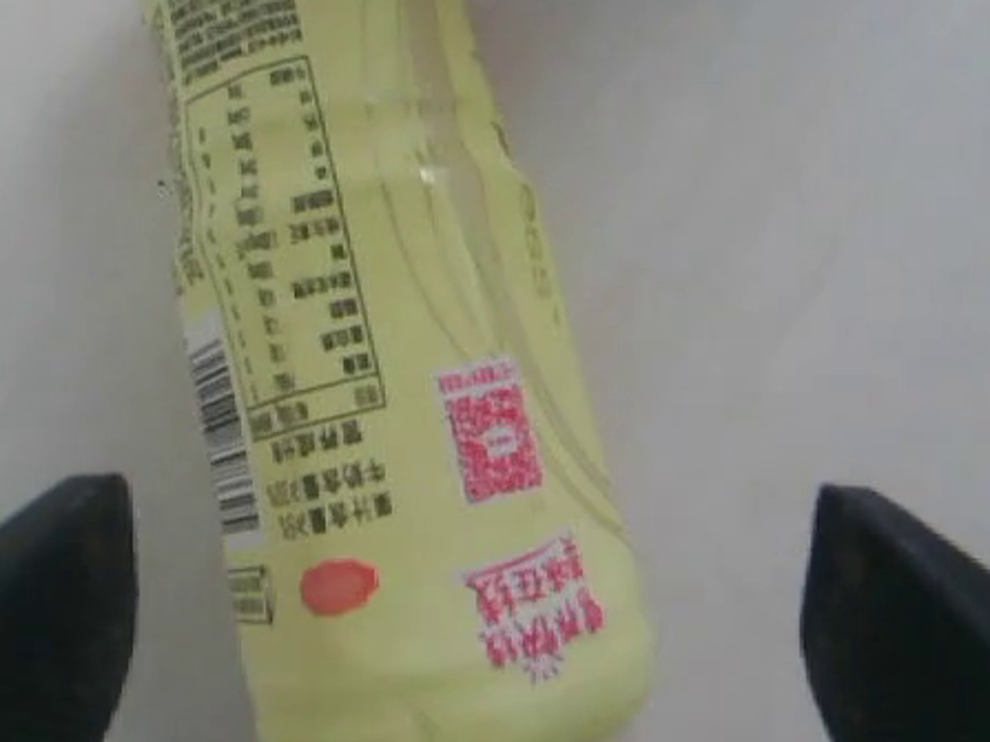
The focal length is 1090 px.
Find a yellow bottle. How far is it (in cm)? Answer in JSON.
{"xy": [368, 346], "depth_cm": 14.9}
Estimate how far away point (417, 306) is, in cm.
15.1
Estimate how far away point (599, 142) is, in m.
0.222
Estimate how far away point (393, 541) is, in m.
0.144
